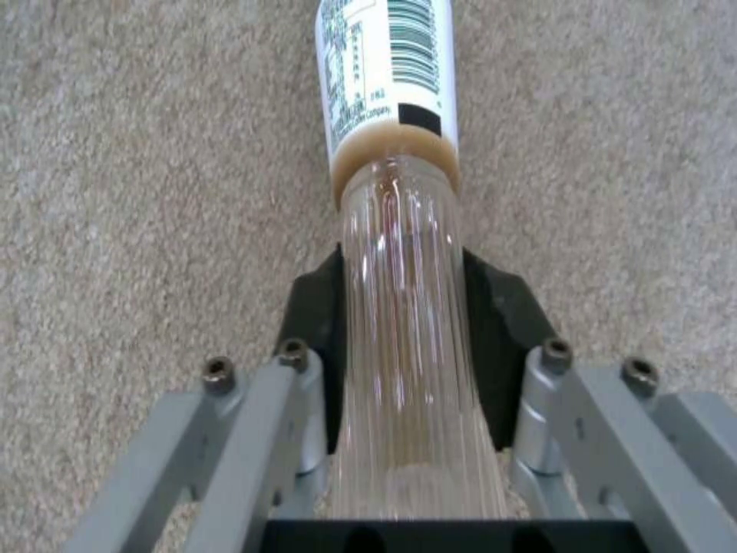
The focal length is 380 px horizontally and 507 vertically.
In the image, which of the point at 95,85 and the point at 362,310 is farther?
the point at 95,85

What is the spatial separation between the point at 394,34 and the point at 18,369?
166mm

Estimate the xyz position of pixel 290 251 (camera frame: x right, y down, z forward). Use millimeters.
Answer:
(-32, -7, 152)

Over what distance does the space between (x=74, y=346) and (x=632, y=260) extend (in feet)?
0.738

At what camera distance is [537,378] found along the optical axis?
8.1 cm

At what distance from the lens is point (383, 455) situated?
0.101 meters

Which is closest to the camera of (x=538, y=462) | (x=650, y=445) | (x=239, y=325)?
(x=650, y=445)

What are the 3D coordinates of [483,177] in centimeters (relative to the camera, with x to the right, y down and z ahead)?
(4.9, -3.2, 16.0)

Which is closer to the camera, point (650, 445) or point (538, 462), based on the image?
point (650, 445)

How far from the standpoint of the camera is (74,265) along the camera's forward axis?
0.149 metres

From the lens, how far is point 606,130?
0.542 ft

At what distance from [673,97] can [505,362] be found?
15.1 centimetres

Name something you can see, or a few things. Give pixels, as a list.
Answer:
- clear bottle (400, 307)

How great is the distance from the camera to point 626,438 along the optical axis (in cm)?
6.1

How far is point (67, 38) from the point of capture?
0.554ft

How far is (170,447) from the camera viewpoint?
0.065m

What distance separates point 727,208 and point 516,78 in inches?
3.87

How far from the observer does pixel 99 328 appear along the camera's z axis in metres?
0.145
